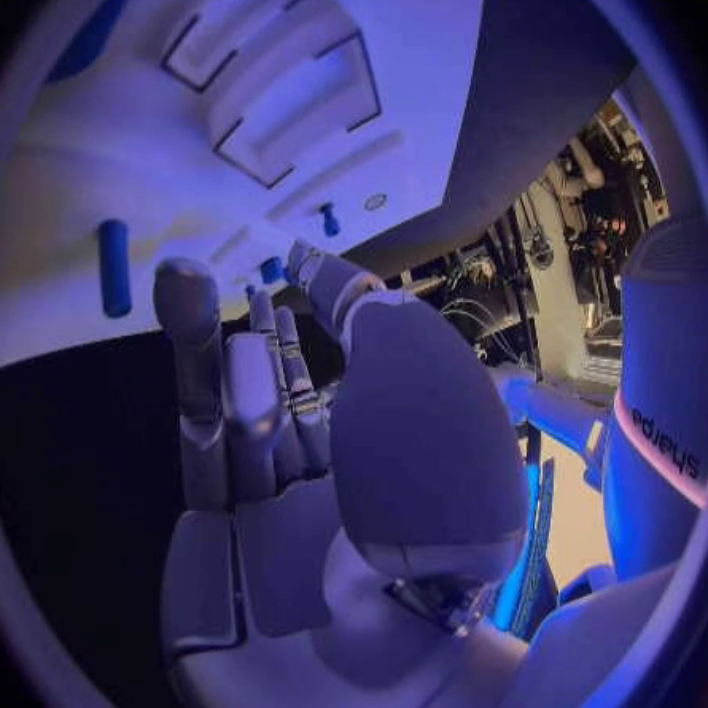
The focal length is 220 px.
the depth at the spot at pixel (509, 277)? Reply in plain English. The spot at pixel (509, 277) lies at roughly 518 millimetres from the camera.
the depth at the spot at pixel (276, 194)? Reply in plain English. The spot at pixel (276, 194) lies at roughly 128 millimetres from the camera.
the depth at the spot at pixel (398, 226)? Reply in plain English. The spot at pixel (398, 226) lies at roughly 286 millimetres from the camera.
